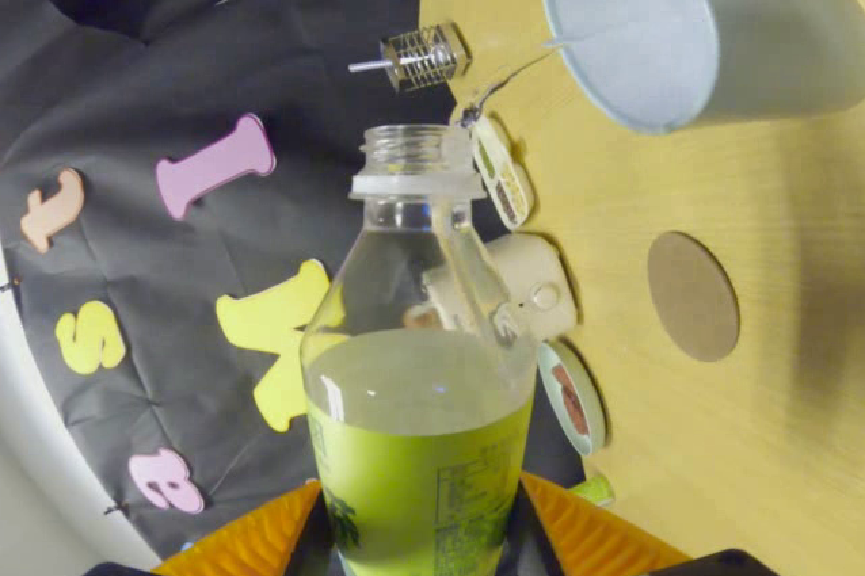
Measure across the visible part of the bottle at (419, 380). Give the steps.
Actual size ≈ 5.1 cm
Endpoints: (304, 380), (534, 380)
Size in the image = 534 - 304 = 230 px
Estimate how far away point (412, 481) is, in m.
0.087
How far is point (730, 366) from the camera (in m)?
0.251
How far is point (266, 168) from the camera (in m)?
0.781
